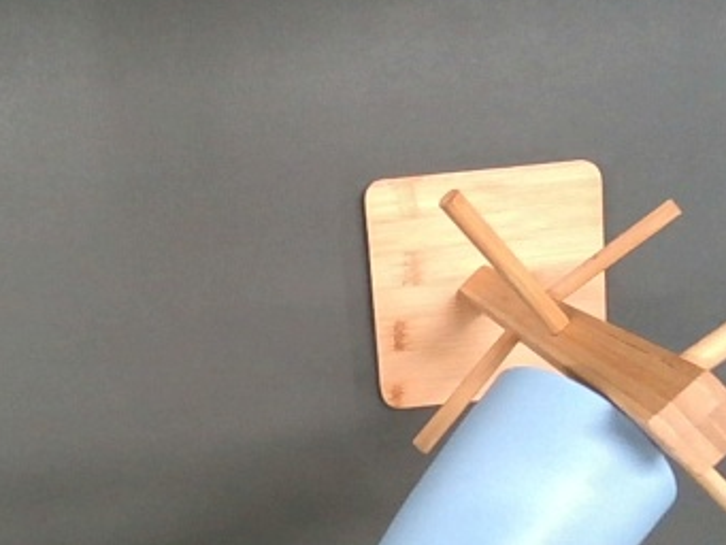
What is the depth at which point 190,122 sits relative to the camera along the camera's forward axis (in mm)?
564

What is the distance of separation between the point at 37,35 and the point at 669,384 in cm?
46.9

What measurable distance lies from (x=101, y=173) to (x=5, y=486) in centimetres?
24.2

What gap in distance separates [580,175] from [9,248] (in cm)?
39.6

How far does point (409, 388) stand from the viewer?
23.02 inches

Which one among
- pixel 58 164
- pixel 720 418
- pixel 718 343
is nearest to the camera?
pixel 720 418

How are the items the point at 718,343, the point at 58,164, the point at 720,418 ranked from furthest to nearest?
the point at 58,164, the point at 718,343, the point at 720,418

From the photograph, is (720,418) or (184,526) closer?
(720,418)

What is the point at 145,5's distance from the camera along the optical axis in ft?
1.82

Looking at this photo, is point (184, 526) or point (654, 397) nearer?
point (654, 397)

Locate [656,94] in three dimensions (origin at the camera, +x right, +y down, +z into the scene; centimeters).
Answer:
(19.6, -11.8, 58.4)

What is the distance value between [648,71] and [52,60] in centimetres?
40.1

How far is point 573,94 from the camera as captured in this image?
0.58 m

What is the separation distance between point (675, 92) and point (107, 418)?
455mm

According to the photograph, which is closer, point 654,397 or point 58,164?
point 654,397

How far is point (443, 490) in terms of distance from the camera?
0.28 m

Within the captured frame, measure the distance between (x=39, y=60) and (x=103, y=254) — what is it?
0.448 feet

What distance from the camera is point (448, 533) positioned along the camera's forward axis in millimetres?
268

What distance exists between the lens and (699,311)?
602 mm

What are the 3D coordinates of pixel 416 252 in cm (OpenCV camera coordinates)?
(3.5, -1.3, 57.3)

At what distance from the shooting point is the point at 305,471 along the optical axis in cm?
59.3

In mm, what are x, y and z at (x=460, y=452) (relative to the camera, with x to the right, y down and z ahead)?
(34, 64, 289)

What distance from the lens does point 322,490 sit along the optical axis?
1.954ft
